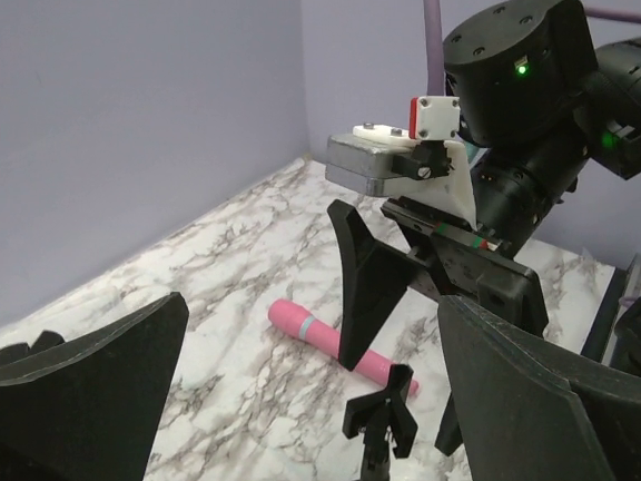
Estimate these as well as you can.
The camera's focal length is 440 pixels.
Does the surface at (362,307) appear closer to the camera than the surface at (494,412) in this picture? Write 1 for yes and 0 for no. 0
Does the surface at (600,425) appear closer to the camera than the surface at (387,351) in this picture? Write 1 for yes and 0 for no. 1
Does the surface at (342,59) appear closer to the camera than the surface at (569,23) in this picture? Write 1 for yes and 0 for no. 0
Distance of the surface at (235,438) from the lens in millimetres? 519 mm.
Not the pixel distance, the real one: how far is the surface at (235,438) from the surface at (342,59) in millimetres? 762 mm.
